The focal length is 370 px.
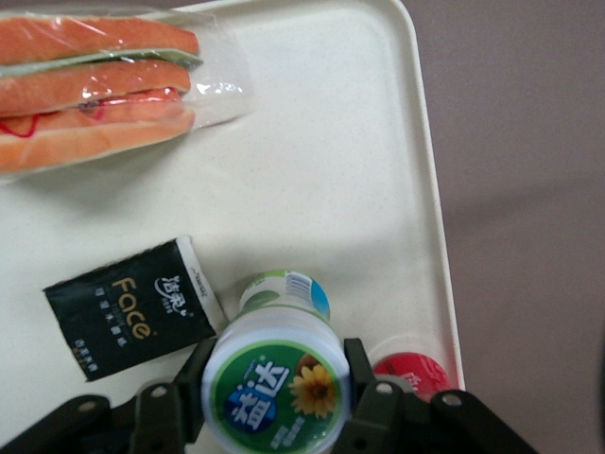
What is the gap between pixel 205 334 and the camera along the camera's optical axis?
7.25 inches

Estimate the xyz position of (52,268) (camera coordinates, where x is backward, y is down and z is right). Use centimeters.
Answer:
(-20.3, 2.3, -14.3)

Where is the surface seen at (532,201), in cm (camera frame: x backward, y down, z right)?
(-20.9, -1.5, 13.1)

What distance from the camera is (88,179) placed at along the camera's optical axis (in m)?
0.198

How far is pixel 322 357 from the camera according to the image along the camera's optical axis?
0.124 meters

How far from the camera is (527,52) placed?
0.199 m

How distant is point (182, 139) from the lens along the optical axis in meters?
0.197

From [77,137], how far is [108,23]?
0.046 metres

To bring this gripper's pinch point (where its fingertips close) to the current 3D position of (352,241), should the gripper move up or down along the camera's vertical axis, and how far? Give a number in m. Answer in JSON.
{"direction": "up", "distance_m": 0.045}

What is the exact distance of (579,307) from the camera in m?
0.217

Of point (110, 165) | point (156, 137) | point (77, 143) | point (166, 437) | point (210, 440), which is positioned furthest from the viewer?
point (210, 440)

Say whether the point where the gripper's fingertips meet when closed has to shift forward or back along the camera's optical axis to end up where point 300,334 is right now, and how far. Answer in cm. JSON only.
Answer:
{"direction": "back", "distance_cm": 3.2}

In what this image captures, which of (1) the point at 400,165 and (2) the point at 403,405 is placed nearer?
(2) the point at 403,405

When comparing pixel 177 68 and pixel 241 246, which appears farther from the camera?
pixel 241 246

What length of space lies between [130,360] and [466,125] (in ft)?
0.717

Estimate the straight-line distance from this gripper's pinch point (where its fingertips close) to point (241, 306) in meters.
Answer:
0.037

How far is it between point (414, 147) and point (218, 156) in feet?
0.354

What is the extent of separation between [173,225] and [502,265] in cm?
19.1

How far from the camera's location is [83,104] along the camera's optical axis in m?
0.128

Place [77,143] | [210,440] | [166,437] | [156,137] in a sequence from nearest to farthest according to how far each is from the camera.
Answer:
[166,437] < [77,143] < [156,137] < [210,440]

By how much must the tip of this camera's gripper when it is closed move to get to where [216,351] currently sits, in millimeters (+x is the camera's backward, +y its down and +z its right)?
(32, -11, -21)

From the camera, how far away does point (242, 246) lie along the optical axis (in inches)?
8.08

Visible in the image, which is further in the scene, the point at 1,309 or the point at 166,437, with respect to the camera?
the point at 1,309

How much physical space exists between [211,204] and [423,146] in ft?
0.399

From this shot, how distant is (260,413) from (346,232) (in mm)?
109

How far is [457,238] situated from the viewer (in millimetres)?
210

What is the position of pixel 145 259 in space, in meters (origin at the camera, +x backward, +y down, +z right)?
(-0.177, 0.016, -0.079)
